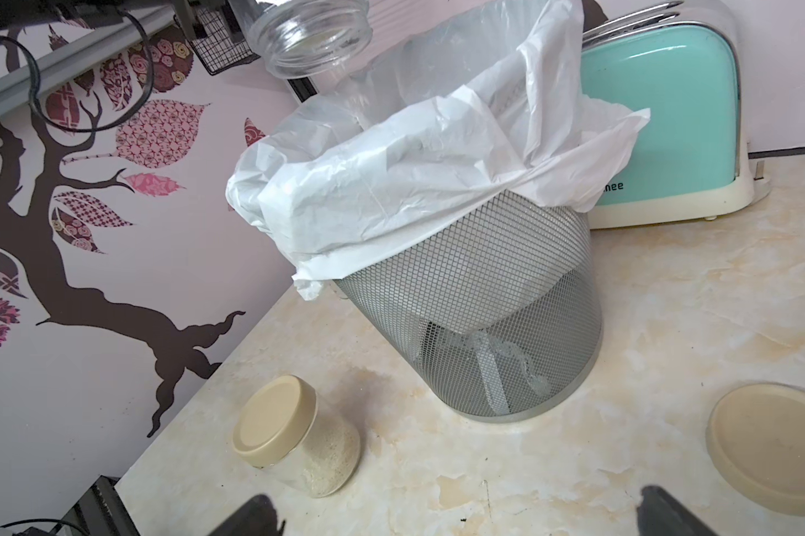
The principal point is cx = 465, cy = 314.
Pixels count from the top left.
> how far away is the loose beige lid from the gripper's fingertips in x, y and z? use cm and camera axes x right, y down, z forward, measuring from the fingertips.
23.1, 4.7, 17.1
